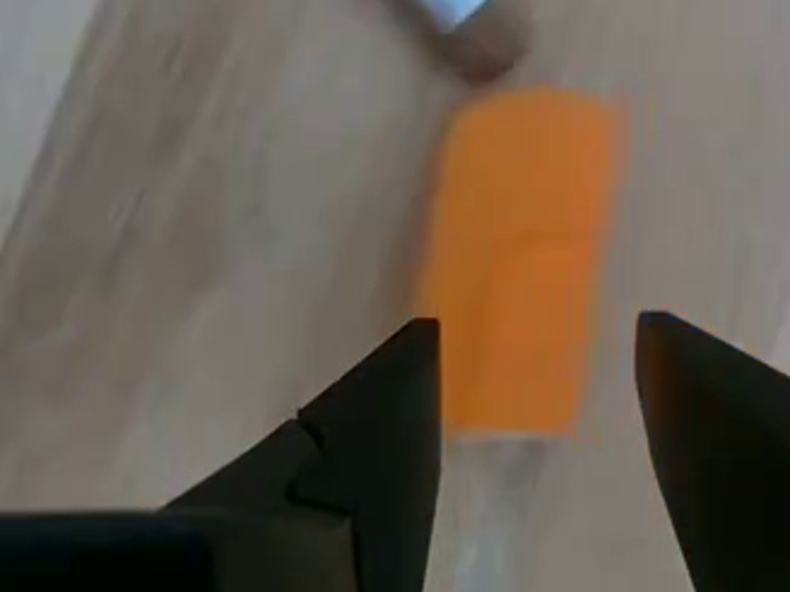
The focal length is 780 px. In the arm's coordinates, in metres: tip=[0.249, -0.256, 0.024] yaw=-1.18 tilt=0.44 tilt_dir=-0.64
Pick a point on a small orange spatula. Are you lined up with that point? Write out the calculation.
Small orange spatula: at (514, 256)
Where the gripper would land: (481, 310)
Gap right in the image ≈ 0.006 m
Gap up in the image ≈ 0.008 m
Image right, in the arm's axes = (cos(yaw), sin(yaw)) = (cos(-1.18), sin(-1.18)) = (0.381, -0.925)
Image up, in the arm's axes = (-sin(yaw), cos(yaw)) = (0.925, 0.381)
Move = gap right × image right + gap up × image up = 0.006 × (0.381, -0.925) + 0.008 × (0.925, 0.381) = (0.010, -0.003) m
Target = tip + move = (0.249, -0.256) + (0.010, -0.003) = (0.259, -0.259) m
Length of the move = √(0.010² + (-0.003)²) = 0.010 m
Lined up (within 0.02 m)? 0.010 < 0.02, so yes
